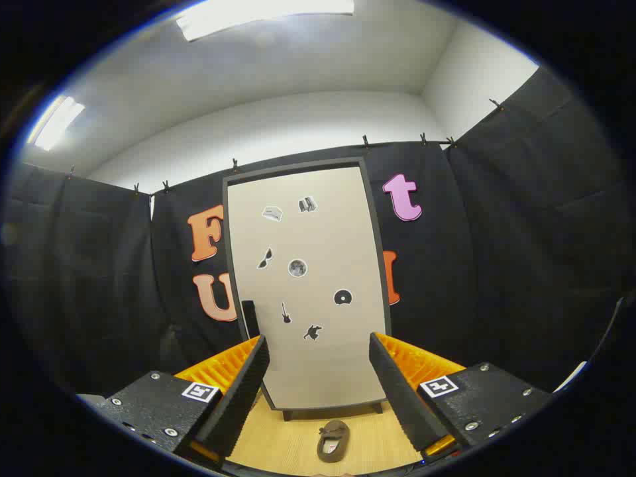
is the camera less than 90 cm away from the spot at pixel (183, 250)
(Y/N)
N
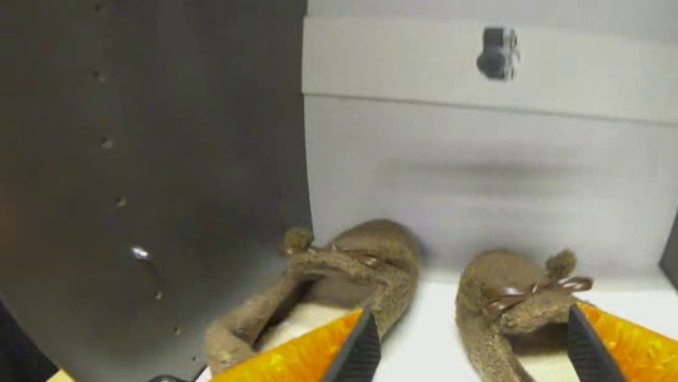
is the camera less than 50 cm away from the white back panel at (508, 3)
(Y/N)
Y
